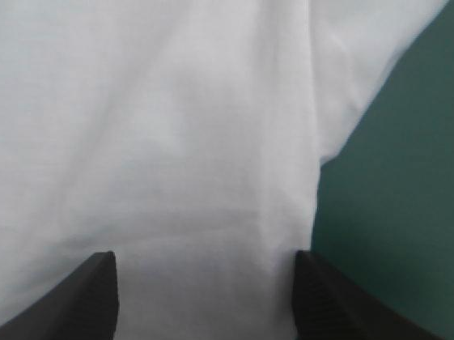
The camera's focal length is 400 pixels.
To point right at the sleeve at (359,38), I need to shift 4.9 cm to the right and 6.9 cm up.
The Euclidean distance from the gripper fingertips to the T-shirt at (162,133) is 4.8 cm.
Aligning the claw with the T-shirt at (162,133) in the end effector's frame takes 1.3 cm to the left and 4.0 cm up.
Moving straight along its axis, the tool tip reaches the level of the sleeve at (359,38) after 3.1 cm.
